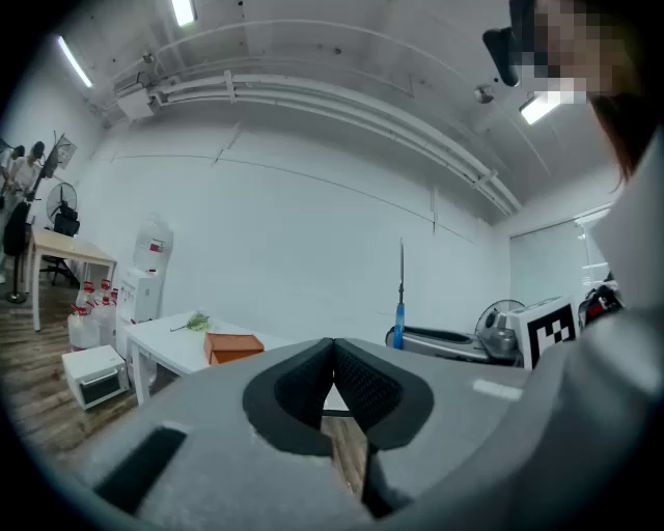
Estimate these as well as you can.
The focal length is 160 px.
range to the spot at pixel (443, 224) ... 1.63 m
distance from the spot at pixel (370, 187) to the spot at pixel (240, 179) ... 1.31 m
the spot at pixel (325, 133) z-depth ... 1.52 m
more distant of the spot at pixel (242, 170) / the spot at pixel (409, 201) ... The spot at pixel (409, 201)
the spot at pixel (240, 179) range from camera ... 1.28 m
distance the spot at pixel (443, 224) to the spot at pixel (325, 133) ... 1.77 m
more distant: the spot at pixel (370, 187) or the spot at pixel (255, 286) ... The spot at pixel (370, 187)
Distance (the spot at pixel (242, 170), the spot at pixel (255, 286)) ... 1.15 m
